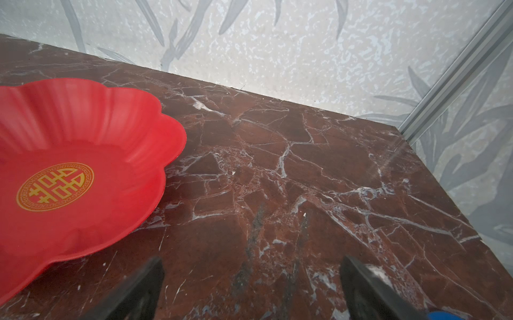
the red flower-shaped fruit bowl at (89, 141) depth along approach from the fingertips = 159 millimeters.
lateral gap from the jaws to the red flower-shaped fruit bowl = 203 millimeters left.
